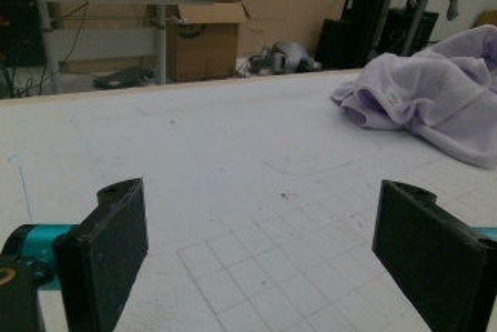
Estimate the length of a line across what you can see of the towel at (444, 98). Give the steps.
True span ≈ 14.7 cm
Opposite edges: (410, 57), (496, 161)
Span in pixels = sqrt((496 - 410)^2 + (161 - 57)^2) = 135 px
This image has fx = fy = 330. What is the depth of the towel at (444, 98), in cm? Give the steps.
Distance from the camera = focal length * true span / span in pixels = 330 * 14.7 / 135 = 35.9 cm
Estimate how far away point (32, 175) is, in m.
0.248
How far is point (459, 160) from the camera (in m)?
0.344
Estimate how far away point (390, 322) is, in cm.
17.4
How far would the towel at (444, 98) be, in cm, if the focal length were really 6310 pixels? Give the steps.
Distance from the camera = focal length * true span / span in pixels = 6310 * 14.7 / 135 = 687.1 cm
